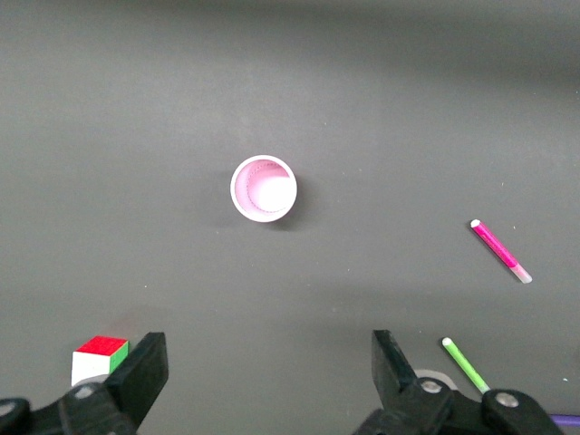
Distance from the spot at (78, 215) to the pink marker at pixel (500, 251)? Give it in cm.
69.0

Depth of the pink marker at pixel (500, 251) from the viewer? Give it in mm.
547

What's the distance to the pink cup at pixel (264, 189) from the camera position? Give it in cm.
56.2

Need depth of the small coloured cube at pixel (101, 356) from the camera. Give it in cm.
54.6

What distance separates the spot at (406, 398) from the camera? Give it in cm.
10.1

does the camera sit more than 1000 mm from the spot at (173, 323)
no

